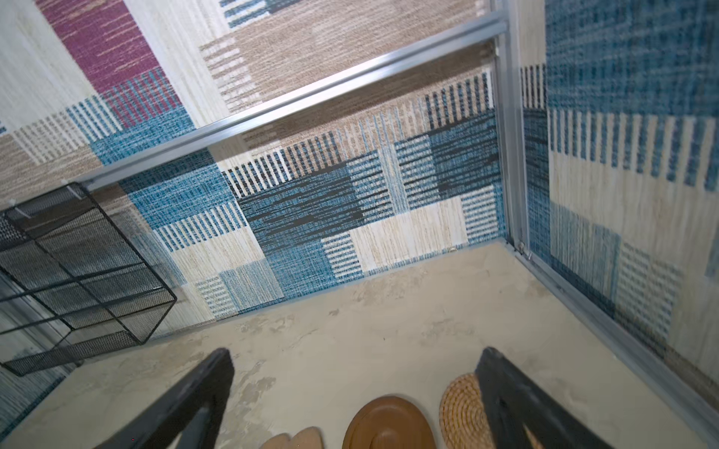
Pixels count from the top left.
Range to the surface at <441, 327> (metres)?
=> approximately 0.409 metres
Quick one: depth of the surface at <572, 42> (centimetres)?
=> approximately 30.8 centimetres
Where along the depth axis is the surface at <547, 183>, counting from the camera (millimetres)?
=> approximately 438 millimetres
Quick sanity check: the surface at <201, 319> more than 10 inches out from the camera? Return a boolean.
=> true
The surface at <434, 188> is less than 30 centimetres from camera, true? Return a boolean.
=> false
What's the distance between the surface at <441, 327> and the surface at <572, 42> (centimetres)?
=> approximately 39.9 centimetres
